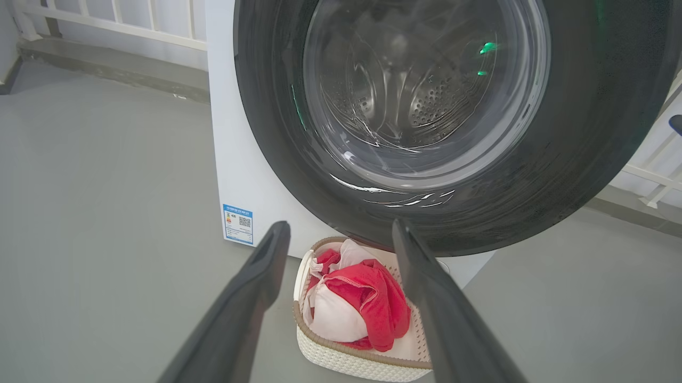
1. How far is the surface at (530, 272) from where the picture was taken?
86.7 cm
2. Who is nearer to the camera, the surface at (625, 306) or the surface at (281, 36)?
the surface at (281, 36)
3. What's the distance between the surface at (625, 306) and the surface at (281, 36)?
129.9 cm
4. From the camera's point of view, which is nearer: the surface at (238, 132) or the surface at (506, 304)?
the surface at (238, 132)
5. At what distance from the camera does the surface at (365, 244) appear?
55.7 cm
